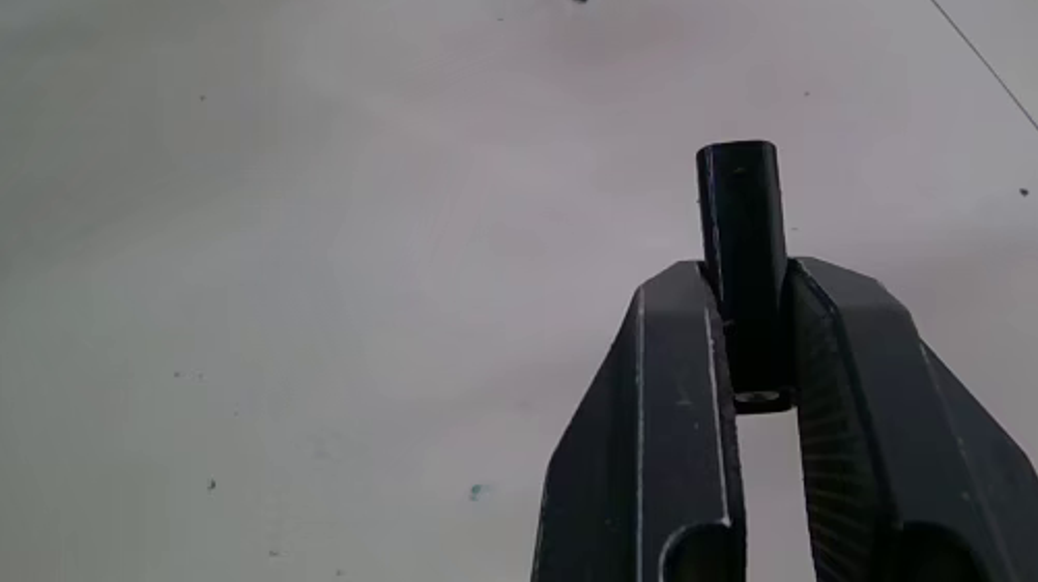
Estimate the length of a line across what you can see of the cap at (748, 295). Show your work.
Actual span ≈ 3.4 cm
Endpoints: (734, 141), (760, 411)
Span in pixels = sqrt((760 - 734)^2 + (411 - 141)^2) = 271 px
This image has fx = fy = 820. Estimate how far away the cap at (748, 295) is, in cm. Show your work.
Depth = focal length * actual span / span in pixels = 820 * 3.4 / 271 = 10.3 cm
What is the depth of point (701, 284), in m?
0.09
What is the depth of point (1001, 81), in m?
0.29
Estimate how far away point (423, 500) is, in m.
0.18
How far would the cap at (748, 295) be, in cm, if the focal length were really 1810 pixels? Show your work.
Depth = focal length * actual span / span in pixels = 1810 * 3.4 / 271 = 22.7 cm
